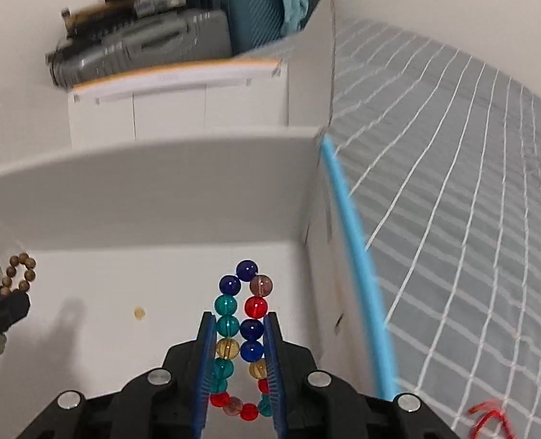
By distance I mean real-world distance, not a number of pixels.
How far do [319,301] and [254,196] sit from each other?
0.316 feet

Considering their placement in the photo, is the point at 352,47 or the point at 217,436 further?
the point at 352,47

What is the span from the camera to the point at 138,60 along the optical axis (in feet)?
1.761

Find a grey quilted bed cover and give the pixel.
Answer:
(499, 224)

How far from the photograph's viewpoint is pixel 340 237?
6.05 inches

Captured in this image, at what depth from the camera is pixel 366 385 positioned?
4.22 inches

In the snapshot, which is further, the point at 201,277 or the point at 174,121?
the point at 174,121

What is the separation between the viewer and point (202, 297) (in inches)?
9.40

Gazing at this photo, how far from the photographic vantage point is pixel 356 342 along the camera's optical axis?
4.90 inches

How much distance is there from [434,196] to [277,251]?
232 mm

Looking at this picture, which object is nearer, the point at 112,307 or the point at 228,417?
the point at 228,417

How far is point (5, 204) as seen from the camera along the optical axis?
20.4 cm

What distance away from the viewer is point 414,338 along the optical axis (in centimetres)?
21.4

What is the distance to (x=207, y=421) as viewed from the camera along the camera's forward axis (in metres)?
0.171

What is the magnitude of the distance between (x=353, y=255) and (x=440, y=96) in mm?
672

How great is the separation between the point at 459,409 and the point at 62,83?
2.775 ft

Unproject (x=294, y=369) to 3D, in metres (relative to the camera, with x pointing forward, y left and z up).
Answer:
(0.079, -0.008, -0.044)

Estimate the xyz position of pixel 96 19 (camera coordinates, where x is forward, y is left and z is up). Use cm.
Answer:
(50.8, 40.4, 51.2)
